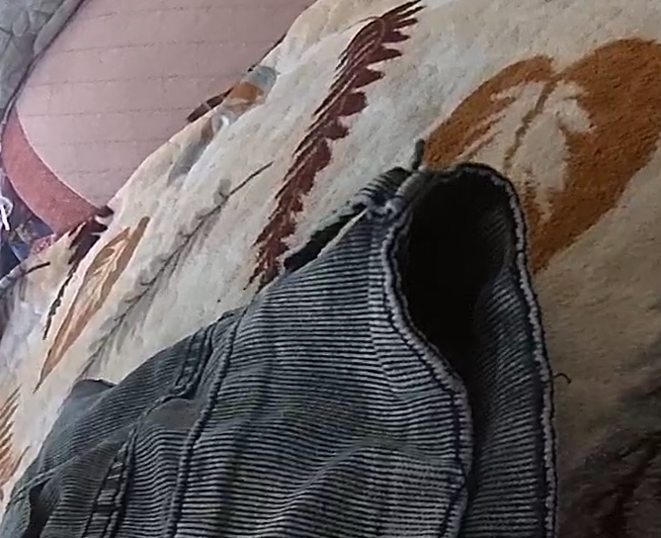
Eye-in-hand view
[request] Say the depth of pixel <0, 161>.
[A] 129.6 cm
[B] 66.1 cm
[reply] B
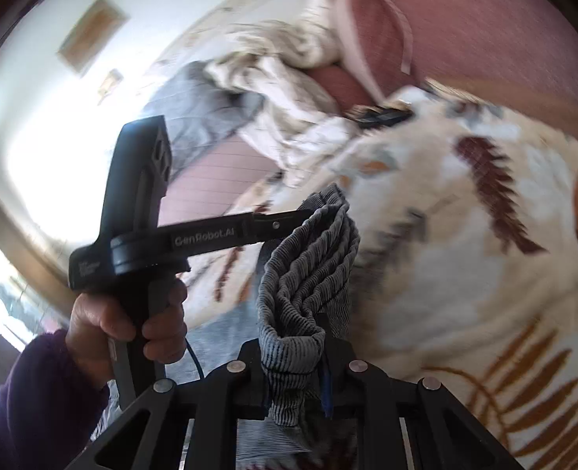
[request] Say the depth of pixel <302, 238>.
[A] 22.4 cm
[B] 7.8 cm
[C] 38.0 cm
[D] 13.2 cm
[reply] D
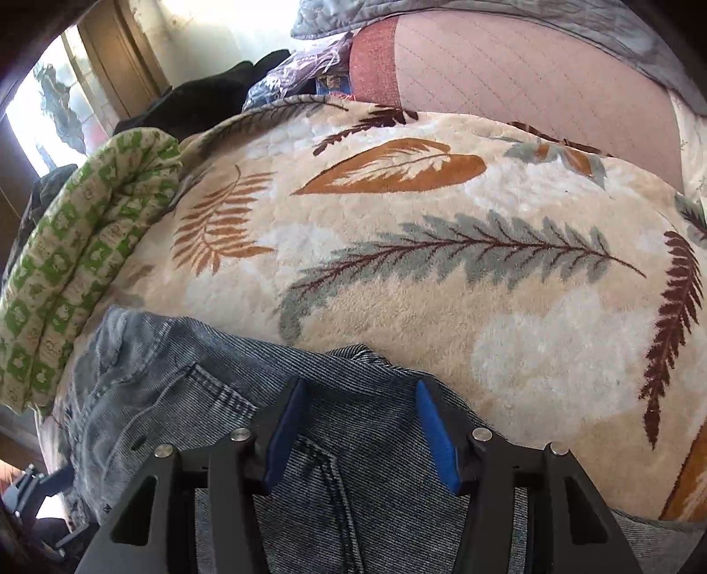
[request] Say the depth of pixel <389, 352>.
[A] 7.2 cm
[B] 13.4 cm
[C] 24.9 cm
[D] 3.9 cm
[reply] B
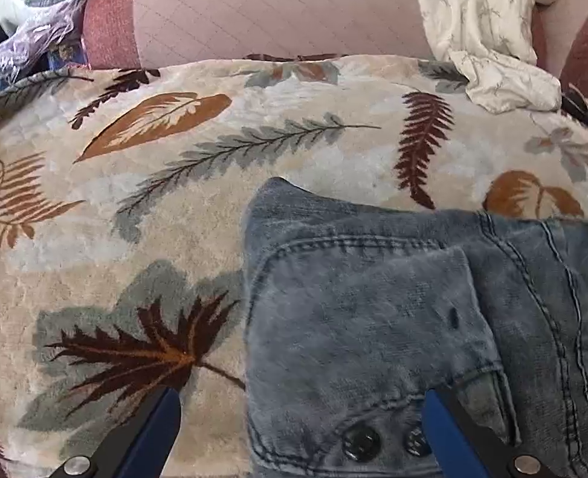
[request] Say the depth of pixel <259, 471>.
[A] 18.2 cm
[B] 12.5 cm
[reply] B
